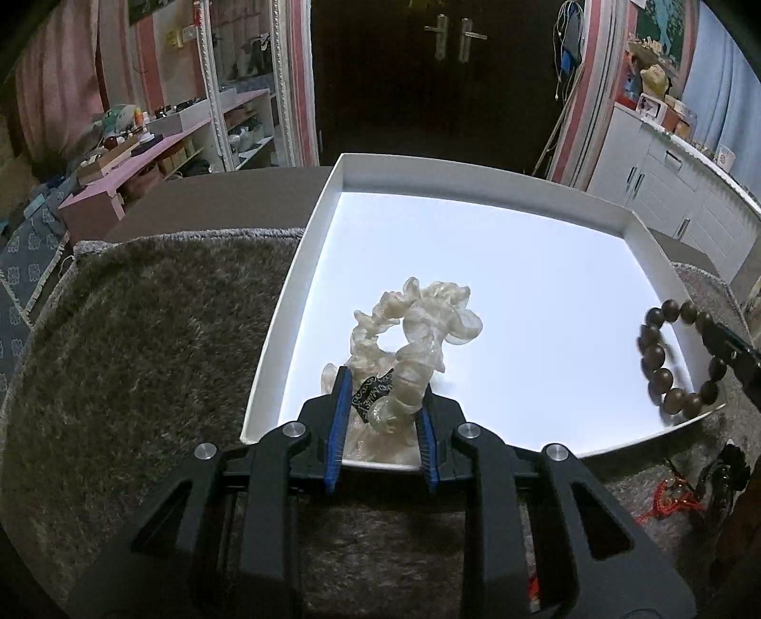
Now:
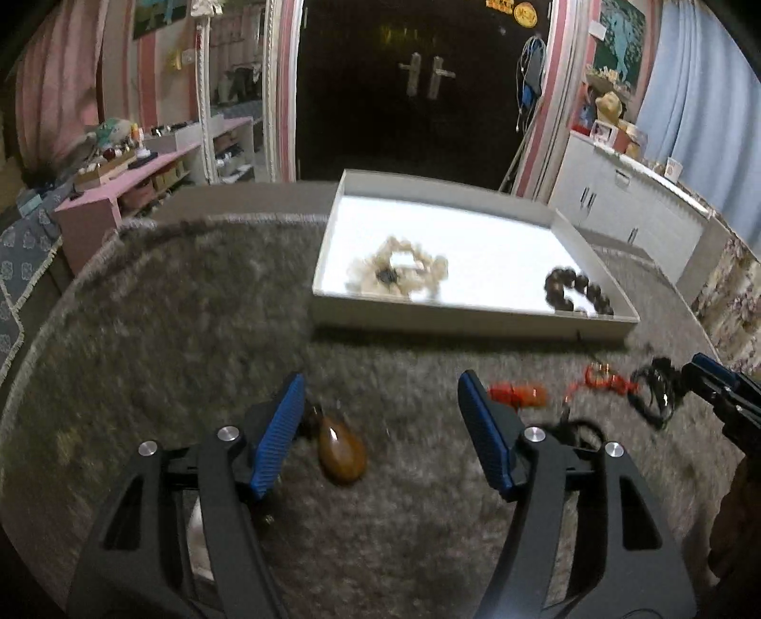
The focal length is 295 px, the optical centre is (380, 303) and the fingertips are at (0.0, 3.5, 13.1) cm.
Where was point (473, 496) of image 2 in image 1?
out of view
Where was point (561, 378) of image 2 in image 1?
[629, 511]
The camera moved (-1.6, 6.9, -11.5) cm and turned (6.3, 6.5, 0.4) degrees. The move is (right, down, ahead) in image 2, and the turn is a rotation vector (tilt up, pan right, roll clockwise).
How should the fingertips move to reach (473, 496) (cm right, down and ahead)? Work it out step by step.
In image 1: out of view, so can't triangulate
Depth by eye ≈ 13.8 cm
Right of the camera ≈ 5.4 cm
Down from the camera ≈ 11.2 cm
From the fingertips = (right, down, depth) - fingertips = (5.4, 11.2, 13.8) - (0.0, 3.5, 13.1) = (5.4, 7.7, 0.7) cm
Between the fingers? no
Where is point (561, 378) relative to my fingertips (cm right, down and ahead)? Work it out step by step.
In image 1: (629, 511)
Lens distortion: too large to triangulate
Depth by eye ≈ 20.5 cm
Right of the camera ≈ 15.0 cm
Down from the camera ≈ 6.2 cm
From the fingertips = (right, down, depth) - fingertips = (15.0, 6.2, 20.5) - (0.0, 3.5, 13.1) = (15.0, 2.7, 7.4) cm
Between the fingers? no
